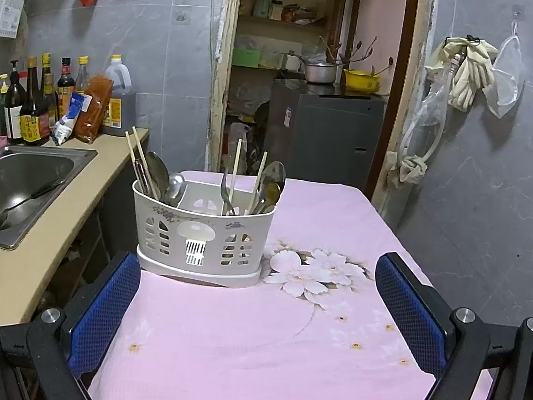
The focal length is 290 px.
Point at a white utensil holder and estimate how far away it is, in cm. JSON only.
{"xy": [188, 242], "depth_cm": 35.4}
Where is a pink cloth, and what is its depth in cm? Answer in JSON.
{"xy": [282, 365], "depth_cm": 28.1}
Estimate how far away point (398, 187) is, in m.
1.019
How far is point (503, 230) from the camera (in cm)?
61.5
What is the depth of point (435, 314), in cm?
6.6
